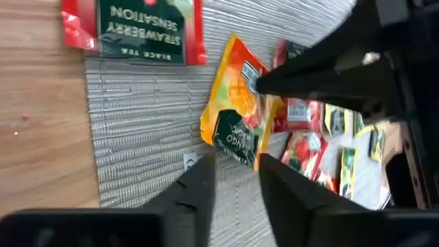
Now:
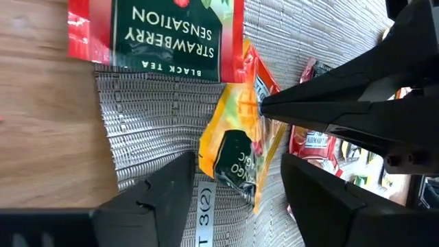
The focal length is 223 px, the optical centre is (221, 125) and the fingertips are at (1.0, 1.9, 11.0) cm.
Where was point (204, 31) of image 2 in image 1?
[170, 23]
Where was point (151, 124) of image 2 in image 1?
[136, 103]
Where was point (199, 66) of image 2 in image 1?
[169, 52]
